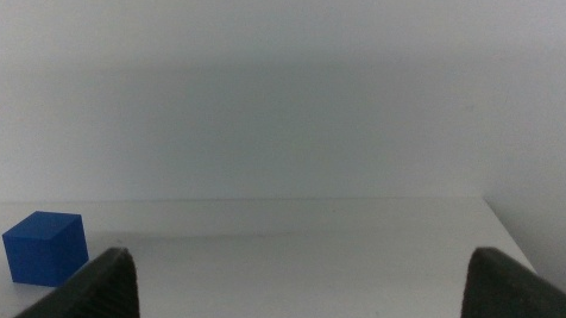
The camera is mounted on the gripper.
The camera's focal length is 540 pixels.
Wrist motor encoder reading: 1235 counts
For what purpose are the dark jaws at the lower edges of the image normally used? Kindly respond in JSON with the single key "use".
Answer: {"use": "gripping and holding objects"}
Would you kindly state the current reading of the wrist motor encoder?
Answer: The wrist motor encoder reads 1235 counts.
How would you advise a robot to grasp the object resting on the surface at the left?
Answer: It should align its jaws with two opposite flat sides and close them gently.
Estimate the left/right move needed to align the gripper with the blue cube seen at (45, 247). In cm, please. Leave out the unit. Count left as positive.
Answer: 20.8
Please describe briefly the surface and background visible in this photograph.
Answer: A plain, pale surface with plain, pale walls.
